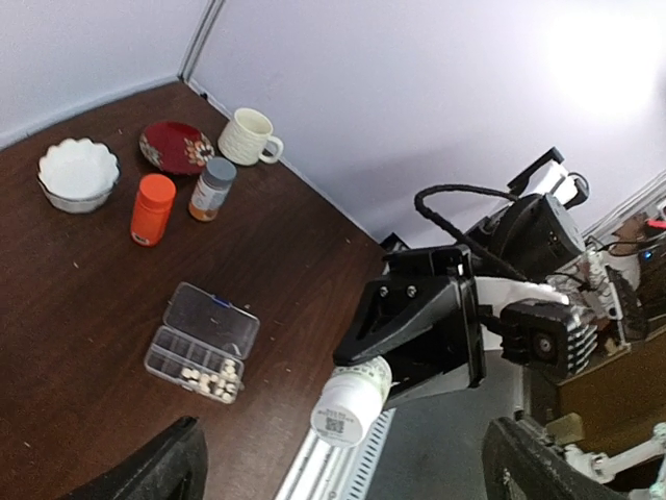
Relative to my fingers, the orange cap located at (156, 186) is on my left.
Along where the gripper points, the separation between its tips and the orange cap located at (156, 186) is 14in.
